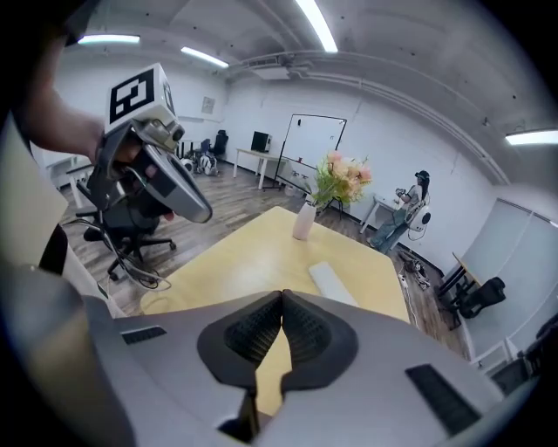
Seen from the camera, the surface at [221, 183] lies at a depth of 2.74 metres.
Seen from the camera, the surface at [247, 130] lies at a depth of 3.49 metres.
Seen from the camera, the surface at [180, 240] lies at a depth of 1.21 metres.
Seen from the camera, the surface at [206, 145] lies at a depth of 3.56 metres.
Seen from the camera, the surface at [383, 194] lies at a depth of 2.47 metres.
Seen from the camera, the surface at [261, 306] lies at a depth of 0.08 metres.
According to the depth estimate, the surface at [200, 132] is 3.37 metres from the camera.
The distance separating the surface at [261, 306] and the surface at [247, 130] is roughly 4.66 metres.
